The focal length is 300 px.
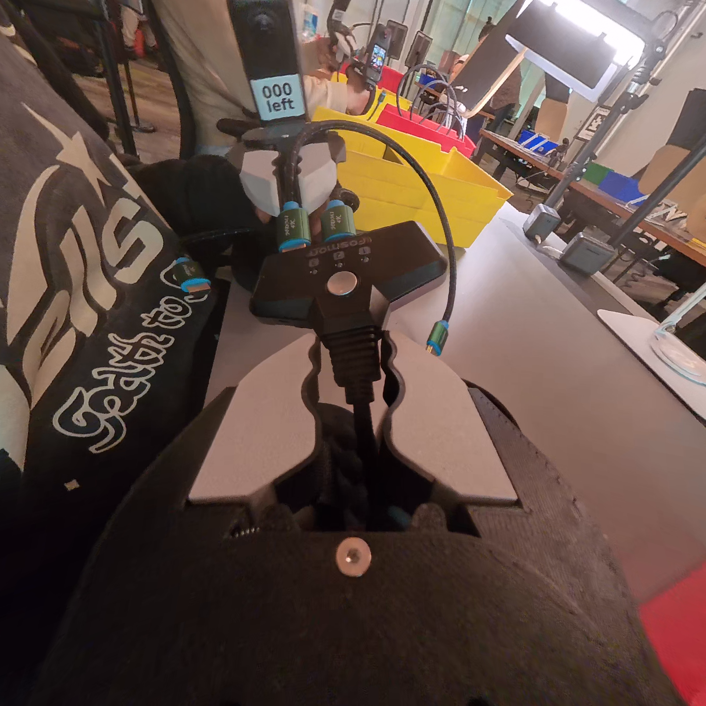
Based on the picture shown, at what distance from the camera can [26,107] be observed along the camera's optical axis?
0.178m

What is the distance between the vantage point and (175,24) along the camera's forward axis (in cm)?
68.9

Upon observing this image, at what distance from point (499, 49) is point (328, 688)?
4.867ft

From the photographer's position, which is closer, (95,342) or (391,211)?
(95,342)

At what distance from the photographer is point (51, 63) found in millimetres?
254

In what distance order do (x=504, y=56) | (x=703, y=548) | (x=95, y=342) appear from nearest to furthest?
(x=95, y=342), (x=703, y=548), (x=504, y=56)

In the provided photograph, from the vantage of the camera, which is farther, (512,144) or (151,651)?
(512,144)

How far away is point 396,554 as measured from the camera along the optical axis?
5.0 centimetres

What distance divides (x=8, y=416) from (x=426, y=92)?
174.8 centimetres

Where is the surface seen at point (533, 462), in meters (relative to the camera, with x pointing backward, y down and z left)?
(-0.071, 0.026, -0.043)

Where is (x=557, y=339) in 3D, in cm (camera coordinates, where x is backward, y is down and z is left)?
(-40.5, -1.8, -28.0)

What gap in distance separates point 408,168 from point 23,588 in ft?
1.632

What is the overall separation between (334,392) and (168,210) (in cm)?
26.2

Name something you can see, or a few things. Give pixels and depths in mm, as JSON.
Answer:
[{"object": "glossy yellow plastic bin", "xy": [412, 191], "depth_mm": 419}, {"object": "switch", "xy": [343, 267], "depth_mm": 145}, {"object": "green metal plug", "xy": [292, 231], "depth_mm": 172}]

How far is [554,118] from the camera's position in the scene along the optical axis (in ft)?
7.496

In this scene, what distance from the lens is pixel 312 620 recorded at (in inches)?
1.69

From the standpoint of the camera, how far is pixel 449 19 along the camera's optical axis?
15.276ft

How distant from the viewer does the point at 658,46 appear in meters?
0.602
